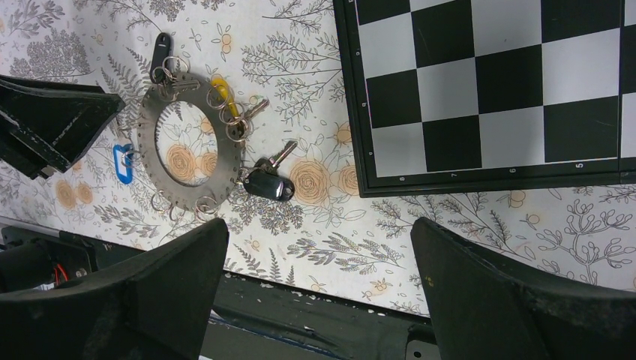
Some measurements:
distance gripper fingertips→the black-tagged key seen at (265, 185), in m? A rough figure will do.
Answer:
Approx. 0.15 m
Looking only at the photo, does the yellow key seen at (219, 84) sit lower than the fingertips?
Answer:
No
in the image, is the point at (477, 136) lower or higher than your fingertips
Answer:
Higher
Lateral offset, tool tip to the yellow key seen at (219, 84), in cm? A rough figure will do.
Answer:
Left 9 cm
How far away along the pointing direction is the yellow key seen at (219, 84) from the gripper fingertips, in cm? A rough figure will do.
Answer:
Approx. 18 cm
